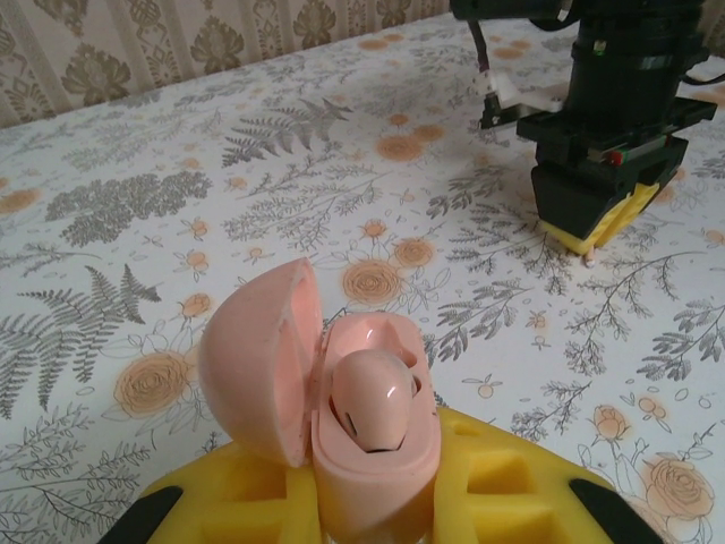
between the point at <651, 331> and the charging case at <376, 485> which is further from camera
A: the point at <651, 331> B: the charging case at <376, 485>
A
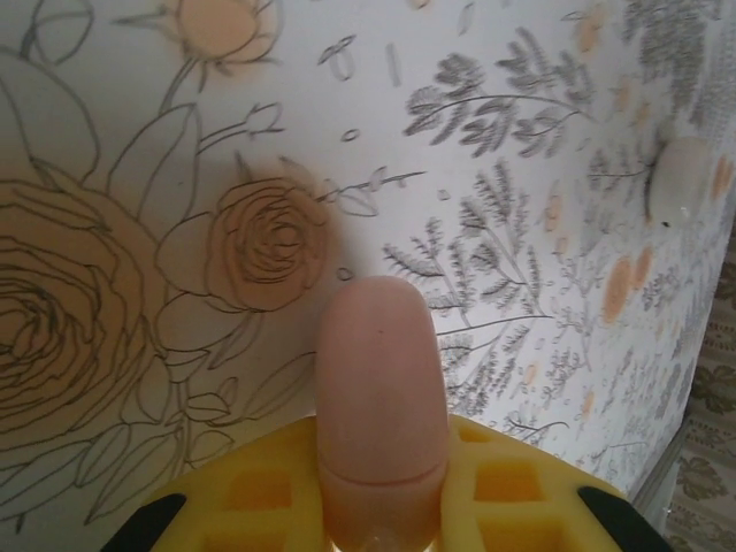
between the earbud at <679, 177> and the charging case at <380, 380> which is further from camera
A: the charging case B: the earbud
B
